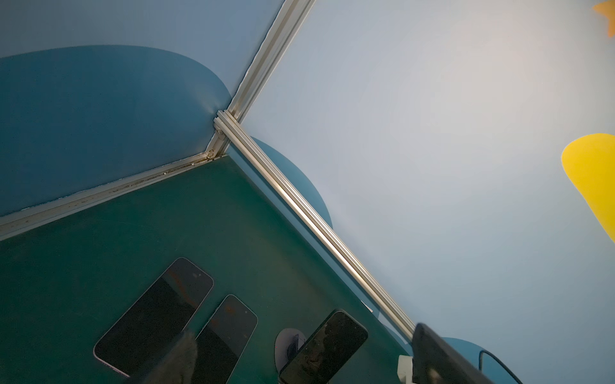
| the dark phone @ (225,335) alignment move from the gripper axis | 0.12 metres left; 0.22 metres down. |
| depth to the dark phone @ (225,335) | 0.33 metres. |
